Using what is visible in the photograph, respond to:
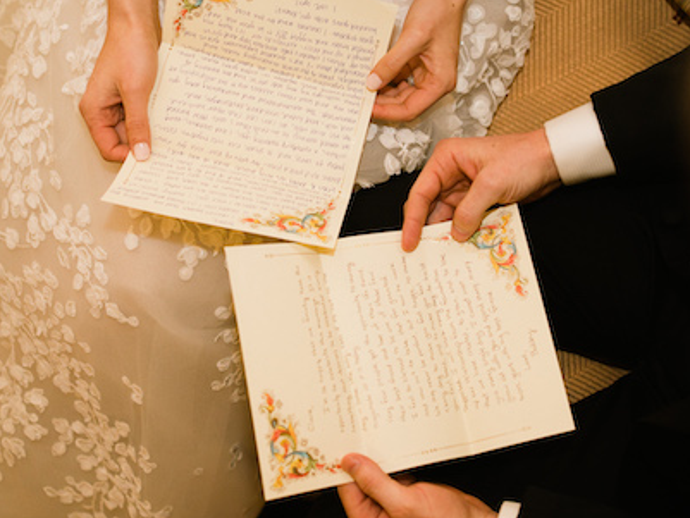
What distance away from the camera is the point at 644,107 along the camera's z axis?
2.69ft

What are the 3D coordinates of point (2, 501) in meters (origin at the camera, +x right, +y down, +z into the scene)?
(-0.55, 0.39, 1.06)

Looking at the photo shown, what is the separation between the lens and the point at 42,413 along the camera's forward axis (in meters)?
0.98

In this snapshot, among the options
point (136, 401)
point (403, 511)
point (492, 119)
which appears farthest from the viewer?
point (492, 119)

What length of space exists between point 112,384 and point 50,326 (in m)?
0.12

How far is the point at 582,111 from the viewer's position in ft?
2.86

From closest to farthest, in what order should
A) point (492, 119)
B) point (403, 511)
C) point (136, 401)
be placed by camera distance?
1. point (403, 511)
2. point (136, 401)
3. point (492, 119)

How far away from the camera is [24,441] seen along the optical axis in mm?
998

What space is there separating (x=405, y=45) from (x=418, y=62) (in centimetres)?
6

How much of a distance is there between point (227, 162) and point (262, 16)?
21 cm

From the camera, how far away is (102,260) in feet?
2.71

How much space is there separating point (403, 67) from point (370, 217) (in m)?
0.22

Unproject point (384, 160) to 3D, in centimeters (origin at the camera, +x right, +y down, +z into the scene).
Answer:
(6, -14, 89)

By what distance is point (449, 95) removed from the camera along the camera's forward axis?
0.92 metres

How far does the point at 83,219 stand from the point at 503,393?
586 mm

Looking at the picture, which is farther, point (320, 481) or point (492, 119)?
point (492, 119)

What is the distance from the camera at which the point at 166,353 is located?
0.86 meters

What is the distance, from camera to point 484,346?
80 centimetres

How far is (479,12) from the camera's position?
3.03 feet

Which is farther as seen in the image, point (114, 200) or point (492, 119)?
point (492, 119)

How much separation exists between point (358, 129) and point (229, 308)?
0.30 meters

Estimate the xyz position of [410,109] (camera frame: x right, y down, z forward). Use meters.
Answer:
(0.09, -0.21, 0.86)
